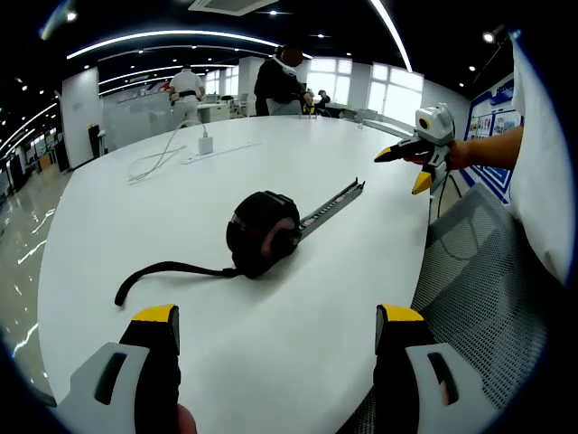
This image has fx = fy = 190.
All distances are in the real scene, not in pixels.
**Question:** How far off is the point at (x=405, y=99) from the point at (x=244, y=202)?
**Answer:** 593.7 centimetres.

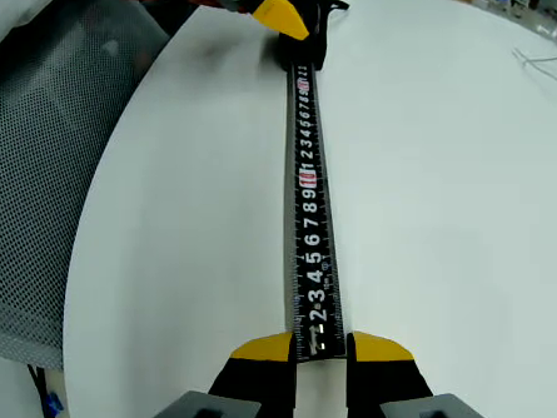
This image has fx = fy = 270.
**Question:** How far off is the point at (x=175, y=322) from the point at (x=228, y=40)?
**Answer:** 29.9 centimetres.

